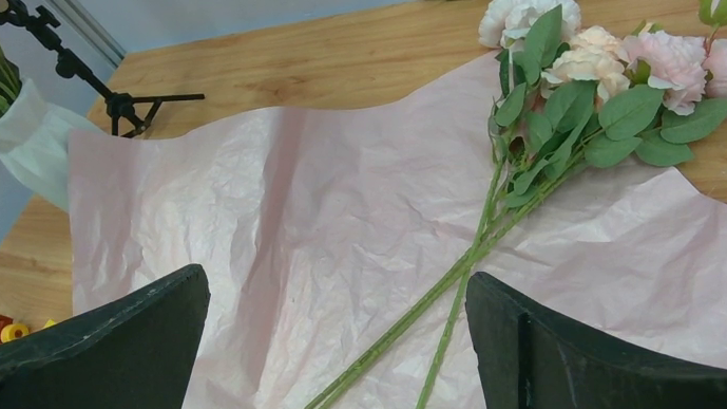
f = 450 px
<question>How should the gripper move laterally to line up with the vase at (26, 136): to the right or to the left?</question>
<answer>left</answer>
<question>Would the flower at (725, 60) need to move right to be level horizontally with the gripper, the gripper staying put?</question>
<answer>no</answer>
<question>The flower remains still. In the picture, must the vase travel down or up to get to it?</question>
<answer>up</answer>
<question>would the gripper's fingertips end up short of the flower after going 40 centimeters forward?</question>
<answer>no</answer>
